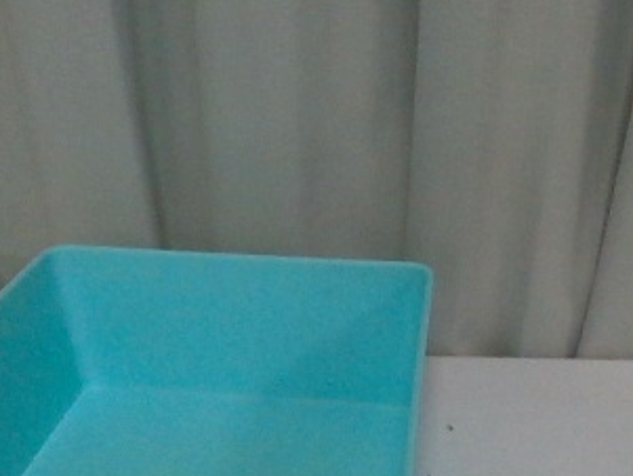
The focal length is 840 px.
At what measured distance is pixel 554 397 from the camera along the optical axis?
547 millimetres

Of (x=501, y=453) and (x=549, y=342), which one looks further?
(x=549, y=342)

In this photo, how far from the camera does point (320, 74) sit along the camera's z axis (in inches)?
19.79

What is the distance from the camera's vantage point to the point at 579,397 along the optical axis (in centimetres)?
54.7

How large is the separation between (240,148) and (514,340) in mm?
232

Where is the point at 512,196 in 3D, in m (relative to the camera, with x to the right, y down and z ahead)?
(0.123, -0.025, 0.526)

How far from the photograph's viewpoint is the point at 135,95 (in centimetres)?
51.5

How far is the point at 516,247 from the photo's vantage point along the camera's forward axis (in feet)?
1.788

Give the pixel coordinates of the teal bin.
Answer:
[236,323]

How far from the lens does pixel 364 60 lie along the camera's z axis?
500mm

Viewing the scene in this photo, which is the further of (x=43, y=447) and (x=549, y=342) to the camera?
(x=549, y=342)

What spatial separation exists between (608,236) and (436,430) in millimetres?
166

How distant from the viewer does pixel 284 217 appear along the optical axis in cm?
54.5

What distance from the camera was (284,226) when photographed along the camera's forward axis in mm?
547

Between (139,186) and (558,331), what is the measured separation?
0.974 ft

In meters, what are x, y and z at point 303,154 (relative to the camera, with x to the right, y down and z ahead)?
(-0.007, -0.050, 0.524)

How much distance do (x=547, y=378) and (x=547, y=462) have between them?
93 millimetres
